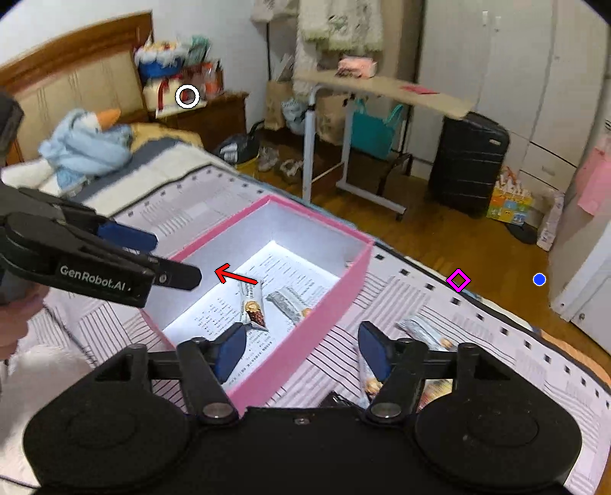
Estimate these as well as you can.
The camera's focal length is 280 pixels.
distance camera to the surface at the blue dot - 41 inches
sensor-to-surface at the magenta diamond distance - 42 inches
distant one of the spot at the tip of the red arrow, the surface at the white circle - The surface at the white circle
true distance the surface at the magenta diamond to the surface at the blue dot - 21 inches
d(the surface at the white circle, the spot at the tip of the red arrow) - 44 inches
